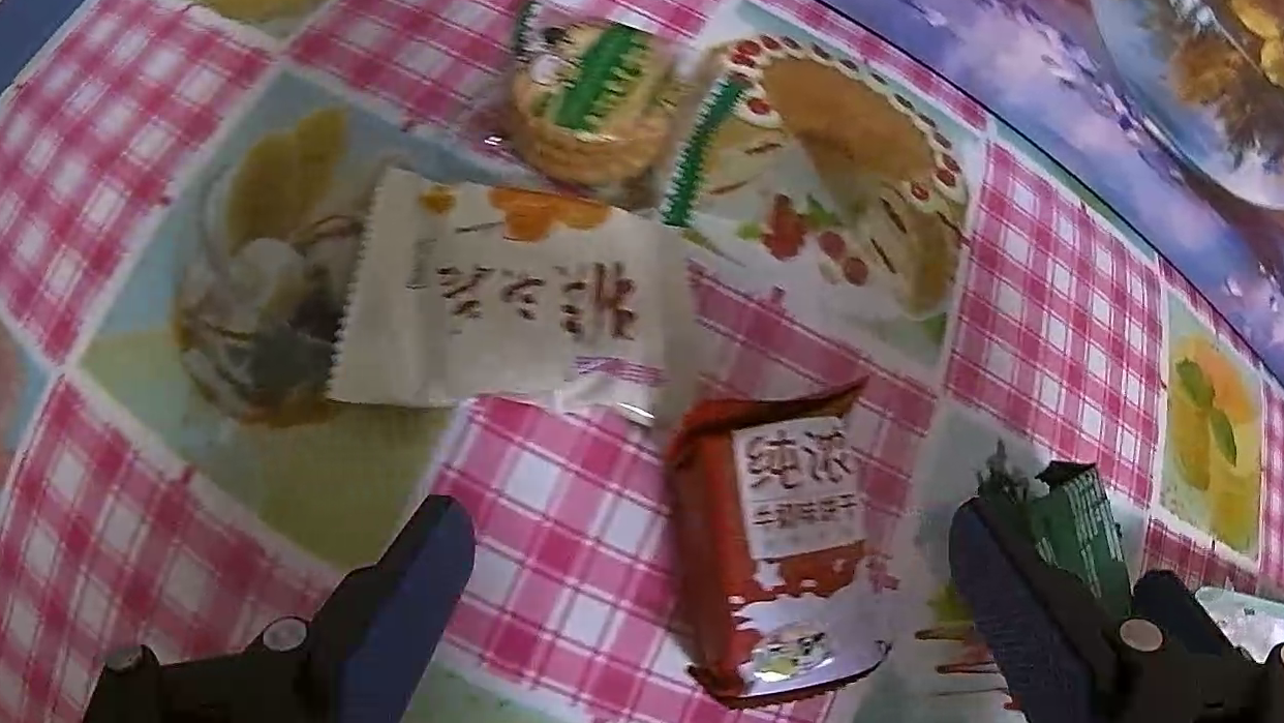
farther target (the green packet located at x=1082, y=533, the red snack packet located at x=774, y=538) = The green packet
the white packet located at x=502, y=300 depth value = 0.143m
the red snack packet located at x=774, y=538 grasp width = 0.047m
